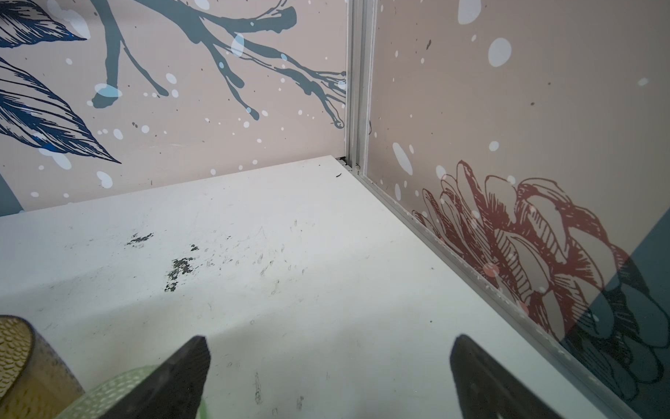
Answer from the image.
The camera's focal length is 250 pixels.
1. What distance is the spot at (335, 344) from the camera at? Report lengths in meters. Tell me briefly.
The spot at (335, 344) sits 0.213 m from the camera.
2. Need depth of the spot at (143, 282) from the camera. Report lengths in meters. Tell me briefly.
Along the camera's viewing axis, the spot at (143, 282) is 0.262 m out.
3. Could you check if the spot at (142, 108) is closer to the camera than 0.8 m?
yes
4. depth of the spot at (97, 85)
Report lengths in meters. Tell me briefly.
Along the camera's viewing axis, the spot at (97, 85) is 0.351 m out.
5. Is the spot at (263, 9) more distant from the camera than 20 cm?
yes
